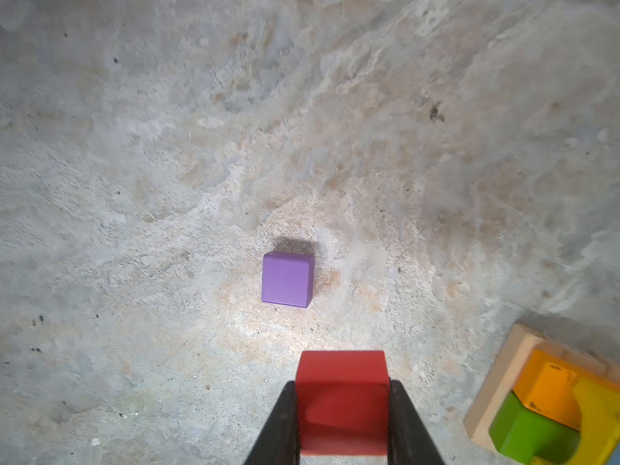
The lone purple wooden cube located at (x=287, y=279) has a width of 0.032m.
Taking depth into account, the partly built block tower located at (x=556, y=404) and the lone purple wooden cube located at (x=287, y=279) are 0.164m apart.
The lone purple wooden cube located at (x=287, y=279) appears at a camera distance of 0.168m.
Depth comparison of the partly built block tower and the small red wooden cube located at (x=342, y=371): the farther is the partly built block tower.
